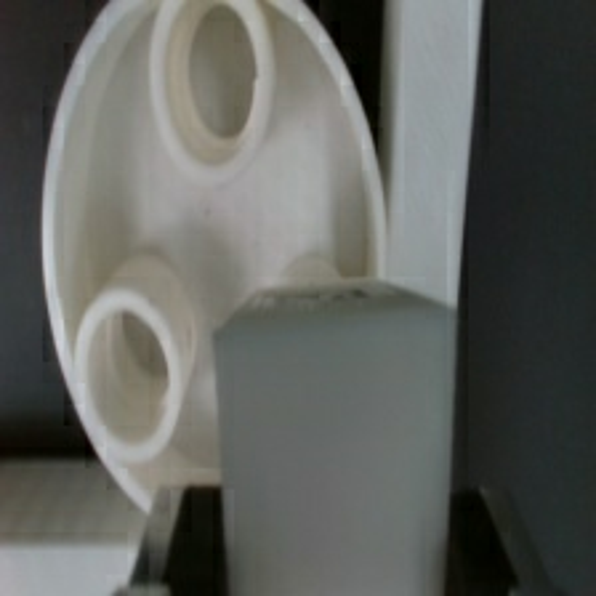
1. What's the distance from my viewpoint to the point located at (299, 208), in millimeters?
142
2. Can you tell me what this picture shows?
A white oval piece with hollow round tubes sits on its side behind a plain grey block, with a pale upright strip beside it and dark surfaces around.
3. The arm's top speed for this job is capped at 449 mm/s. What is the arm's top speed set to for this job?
449 mm/s
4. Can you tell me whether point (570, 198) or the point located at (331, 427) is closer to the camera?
point located at (331, 427)
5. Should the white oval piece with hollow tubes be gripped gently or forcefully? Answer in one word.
Gently
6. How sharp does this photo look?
It is rather soft and blurry, with little fine detail.
